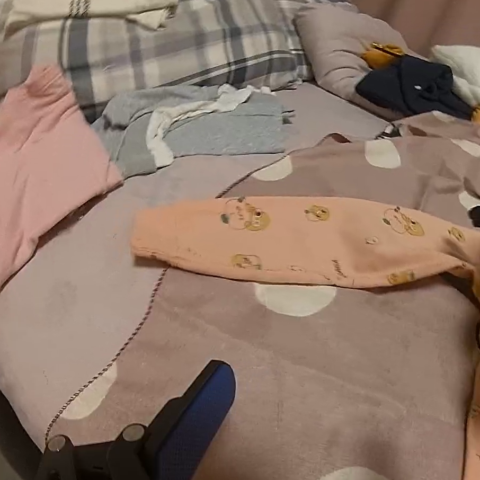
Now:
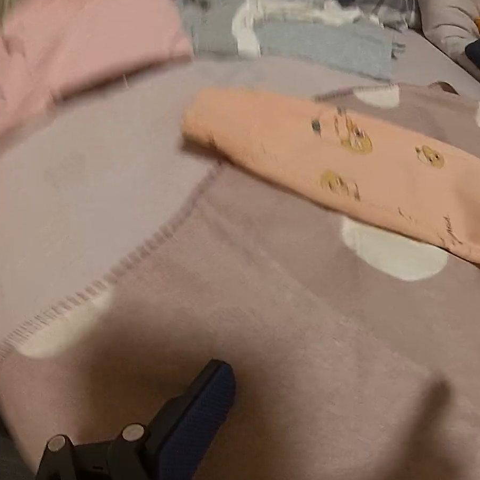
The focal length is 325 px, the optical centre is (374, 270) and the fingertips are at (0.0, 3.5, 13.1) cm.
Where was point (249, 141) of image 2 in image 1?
[178, 248]
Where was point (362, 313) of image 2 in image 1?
[272, 345]
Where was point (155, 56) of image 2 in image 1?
[96, 192]
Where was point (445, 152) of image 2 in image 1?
[331, 205]
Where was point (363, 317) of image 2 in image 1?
[273, 347]
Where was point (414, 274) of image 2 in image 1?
[309, 310]
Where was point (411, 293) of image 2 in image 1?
[308, 324]
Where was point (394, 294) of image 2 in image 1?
[295, 327]
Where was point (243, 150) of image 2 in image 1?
[175, 256]
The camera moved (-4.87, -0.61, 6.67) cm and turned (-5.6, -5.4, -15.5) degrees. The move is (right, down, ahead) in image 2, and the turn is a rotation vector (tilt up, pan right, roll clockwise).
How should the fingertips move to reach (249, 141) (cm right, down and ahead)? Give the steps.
Match in image 1: (178, 248)
Lens distortion: noticeable, but triangulation still works here
With the camera's turn undone = (178, 248) rotated by (5.6, 5.4, 15.5) degrees = (231, 172)
Shift in y = 172 - 141 = 31 px
Pixels from centre = 172 - 270 = -98 px
Depth = (focal length * move down - pixels from centre * move ahead) / shift = (325 * (-0.61) - (-98) * 6.67) / 31 = (-198.25 - (-653.66)) / 31 = 455.41 / 31 = 14.7 cm
Right of the camera: about -6.3 cm
Down from the camera: about -6.5 cm
Offset = (right, down, depth) - fingertips = (-6.3, -6.5, 14.7) - (0.0, 3.5, 13.1) = (-6.3, -10.0, 1.6) cm
Would the fingertips close on that exact spot? no
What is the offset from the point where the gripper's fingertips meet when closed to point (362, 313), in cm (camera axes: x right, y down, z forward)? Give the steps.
Match in image 1: (272, 345)
Lens distortion: too large to triangulate
Estimated depth: about 13.8 cm
Right of the camera = (x - centre x) * depth / focal length = (362 - 374) * 13.8 / 325 = -0.5 cm
Down from the camera = (y - centre y) * depth / focal length = (313 - 270) * 13.8 / 325 = 1.8 cm
Offset = (right, down, depth) - fingertips = (-0.5, 1.8, 13.8) - (0.0, 3.5, 13.1) = (-0.5, -1.7, 0.7) cm
Would the fingertips close on that exact spot? maybe
